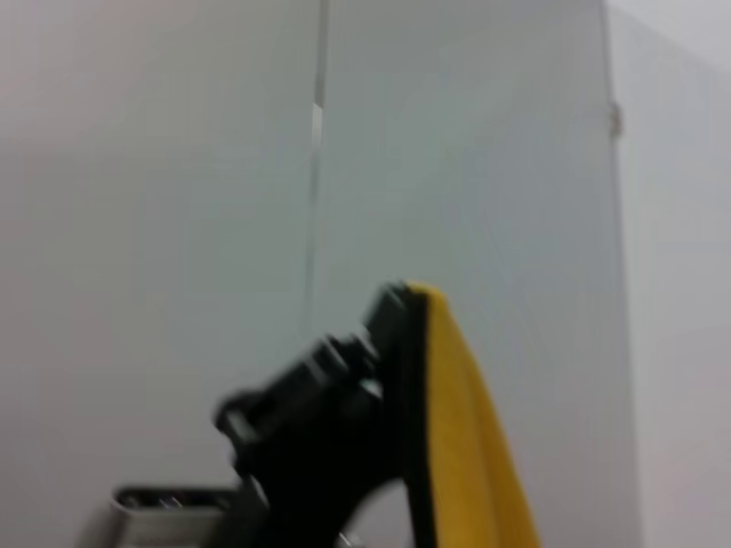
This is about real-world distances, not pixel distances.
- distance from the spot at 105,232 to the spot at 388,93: 38 cm
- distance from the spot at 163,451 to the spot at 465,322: 36 cm
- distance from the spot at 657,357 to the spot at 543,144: 30 cm
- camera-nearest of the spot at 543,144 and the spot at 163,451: The spot at 163,451
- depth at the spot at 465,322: 81 cm
